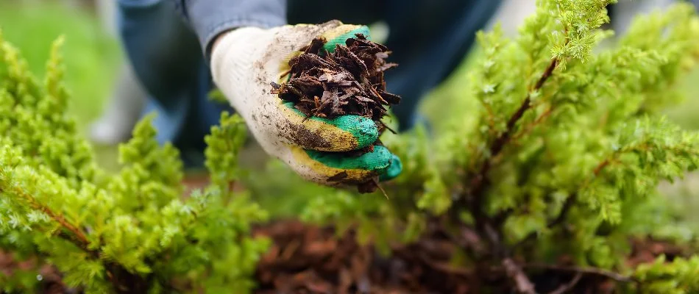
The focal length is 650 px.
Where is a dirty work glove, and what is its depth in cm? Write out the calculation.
Position in the image: (283, 120)
Endpoints: (227, 32), (366, 181)
Span in the image = √((366 - 227)² + (181 - 32)²) = 204 px
Actual span ≈ 17.0 cm
Distance from the camera = focal length · actual span / span in the image = 650 · 17.0 / 204 = 54.2 cm
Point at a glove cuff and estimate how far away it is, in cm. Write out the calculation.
Position in the image: (238, 59)
Endpoints: (224, 93), (251, 26)
Span in the image = √((251 - 224)² + (93 - 26)²) = 72 px
Actual span ≈ 6.7 cm
Distance from the camera = focal length · actual span / span in the image = 650 · 6.7 / 72 = 60.5 cm
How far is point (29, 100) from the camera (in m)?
0.67
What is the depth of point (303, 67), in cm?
52.2
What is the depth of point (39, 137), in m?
0.65
